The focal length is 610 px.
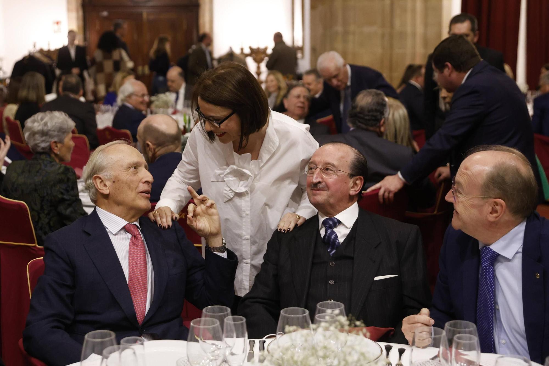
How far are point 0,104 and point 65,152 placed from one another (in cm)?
587

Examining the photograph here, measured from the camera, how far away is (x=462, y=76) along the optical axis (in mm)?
3830

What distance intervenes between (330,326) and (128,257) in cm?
112

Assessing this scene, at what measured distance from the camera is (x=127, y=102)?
6.79 meters

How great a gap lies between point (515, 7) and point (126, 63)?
6.72m

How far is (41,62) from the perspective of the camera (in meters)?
11.0

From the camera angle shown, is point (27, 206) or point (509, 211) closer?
point (509, 211)

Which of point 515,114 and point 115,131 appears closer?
point 515,114

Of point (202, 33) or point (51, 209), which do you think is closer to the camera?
point (51, 209)

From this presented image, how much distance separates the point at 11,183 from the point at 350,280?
7.01 ft

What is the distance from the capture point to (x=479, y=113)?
3635 millimetres

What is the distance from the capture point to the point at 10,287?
10.5 feet

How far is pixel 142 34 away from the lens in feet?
47.8

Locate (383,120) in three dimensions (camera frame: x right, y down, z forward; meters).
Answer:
(0.68, -0.39, 3.83)

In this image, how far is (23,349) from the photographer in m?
2.10

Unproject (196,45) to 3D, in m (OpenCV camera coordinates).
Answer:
(-1.59, -2.82, 12.54)

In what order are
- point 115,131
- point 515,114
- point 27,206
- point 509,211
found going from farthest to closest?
point 115,131 → point 515,114 → point 27,206 → point 509,211

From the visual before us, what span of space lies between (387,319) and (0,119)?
647cm

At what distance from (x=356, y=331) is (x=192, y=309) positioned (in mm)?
1335

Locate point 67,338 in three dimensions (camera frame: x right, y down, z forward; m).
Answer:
(-0.69, 0.52, 2.05)

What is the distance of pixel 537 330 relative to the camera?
1927 millimetres

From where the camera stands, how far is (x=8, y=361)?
2965mm

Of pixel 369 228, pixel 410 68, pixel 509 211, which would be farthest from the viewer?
pixel 410 68
